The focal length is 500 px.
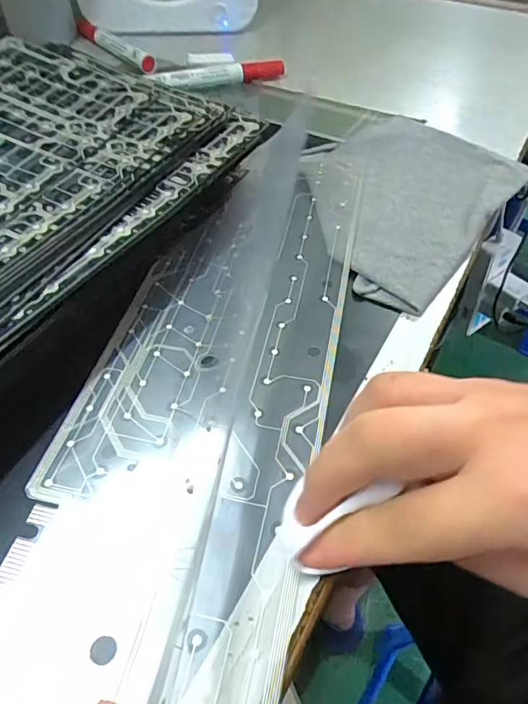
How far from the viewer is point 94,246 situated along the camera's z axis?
0.762 ft

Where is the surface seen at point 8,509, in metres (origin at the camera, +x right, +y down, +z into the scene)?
(-0.098, 0.061, 0.193)

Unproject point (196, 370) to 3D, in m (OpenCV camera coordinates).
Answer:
(-0.032, 0.009, 0.239)

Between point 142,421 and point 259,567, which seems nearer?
point 259,567

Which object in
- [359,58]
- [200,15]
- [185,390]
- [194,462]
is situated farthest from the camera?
[359,58]

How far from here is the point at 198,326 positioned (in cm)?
25.9

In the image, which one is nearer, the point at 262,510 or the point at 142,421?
the point at 262,510

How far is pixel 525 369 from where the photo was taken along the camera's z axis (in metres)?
1.572

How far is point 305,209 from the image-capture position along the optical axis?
32.4 cm

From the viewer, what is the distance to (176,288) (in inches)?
11.03

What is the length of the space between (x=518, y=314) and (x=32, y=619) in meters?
0.896

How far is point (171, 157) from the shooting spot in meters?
0.275

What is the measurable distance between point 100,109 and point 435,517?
11.12 inches

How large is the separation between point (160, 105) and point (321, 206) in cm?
11.6

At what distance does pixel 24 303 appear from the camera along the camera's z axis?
205 mm

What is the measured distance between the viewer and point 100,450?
0.691 ft

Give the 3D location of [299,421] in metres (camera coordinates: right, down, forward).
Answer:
(0.016, 0.031, 0.223)

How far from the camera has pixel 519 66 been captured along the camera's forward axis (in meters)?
0.722

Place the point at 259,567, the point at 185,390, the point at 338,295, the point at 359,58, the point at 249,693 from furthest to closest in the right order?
the point at 359,58 → the point at 338,295 → the point at 185,390 → the point at 259,567 → the point at 249,693

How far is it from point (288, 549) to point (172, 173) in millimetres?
202

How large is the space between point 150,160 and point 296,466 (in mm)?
178

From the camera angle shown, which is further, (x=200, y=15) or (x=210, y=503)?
(x=200, y=15)

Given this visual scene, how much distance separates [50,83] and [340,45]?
625mm
